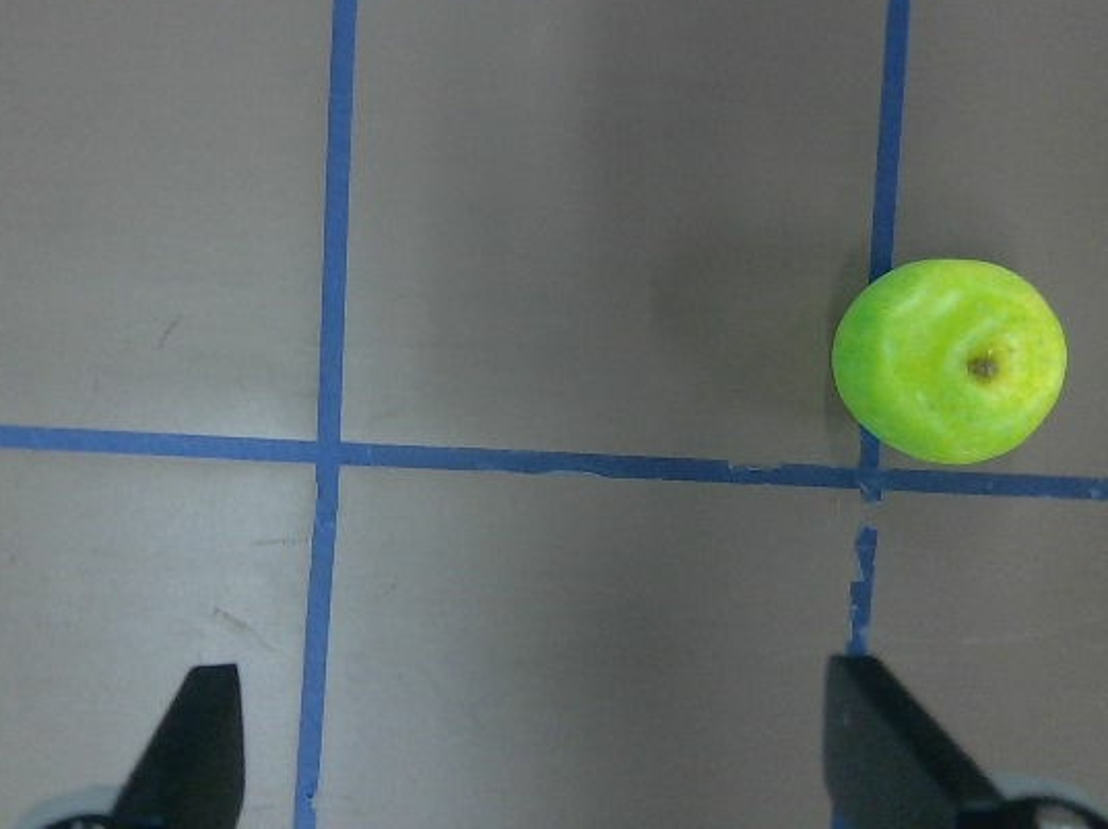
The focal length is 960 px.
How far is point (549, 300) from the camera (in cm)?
41.7
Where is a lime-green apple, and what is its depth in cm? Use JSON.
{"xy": [950, 353], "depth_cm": 35.9}
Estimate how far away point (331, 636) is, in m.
0.420
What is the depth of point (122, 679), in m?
0.417
